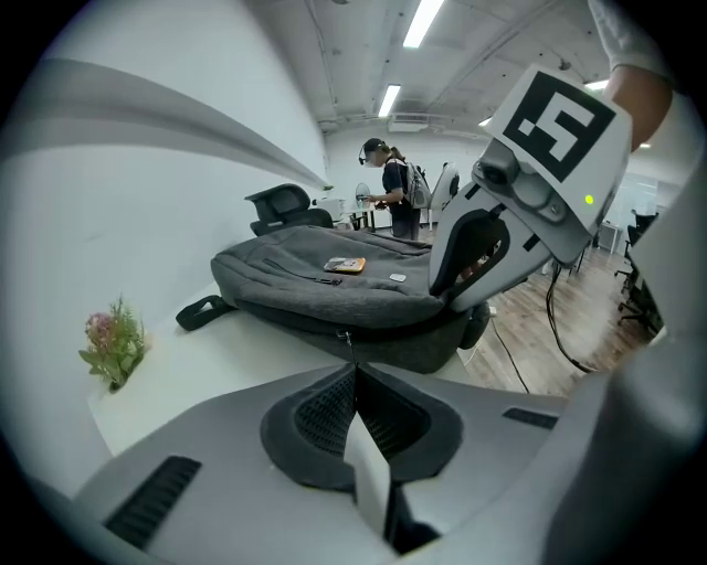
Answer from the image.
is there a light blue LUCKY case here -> no
